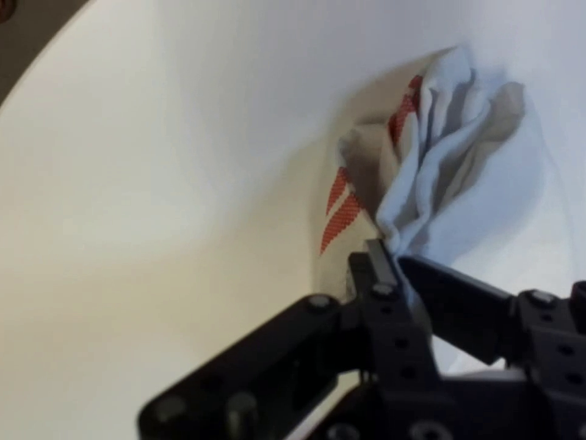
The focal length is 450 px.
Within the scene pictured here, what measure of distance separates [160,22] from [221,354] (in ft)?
0.566

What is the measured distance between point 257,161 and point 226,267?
2.95 inches

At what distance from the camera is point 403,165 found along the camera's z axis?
0.185 meters

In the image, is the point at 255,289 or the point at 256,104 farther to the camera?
the point at 255,289

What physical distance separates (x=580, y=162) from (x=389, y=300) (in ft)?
0.533

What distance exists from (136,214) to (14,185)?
7.3 cm

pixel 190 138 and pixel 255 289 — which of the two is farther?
pixel 255 289

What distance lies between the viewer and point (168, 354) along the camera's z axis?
32.7 centimetres

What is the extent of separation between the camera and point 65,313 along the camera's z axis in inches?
12.53

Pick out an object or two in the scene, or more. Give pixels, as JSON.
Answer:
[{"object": "towel", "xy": [456, 222]}]

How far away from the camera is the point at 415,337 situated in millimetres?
100

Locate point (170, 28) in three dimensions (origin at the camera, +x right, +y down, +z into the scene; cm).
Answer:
(-5.8, -9.1, 21.4)

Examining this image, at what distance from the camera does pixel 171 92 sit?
9.02 inches

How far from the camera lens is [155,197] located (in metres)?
0.260

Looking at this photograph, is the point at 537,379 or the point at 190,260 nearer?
the point at 537,379

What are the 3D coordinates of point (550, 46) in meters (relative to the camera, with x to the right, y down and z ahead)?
(0.116, -0.078, 0.199)

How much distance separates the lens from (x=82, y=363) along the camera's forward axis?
1.128 feet

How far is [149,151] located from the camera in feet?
0.808
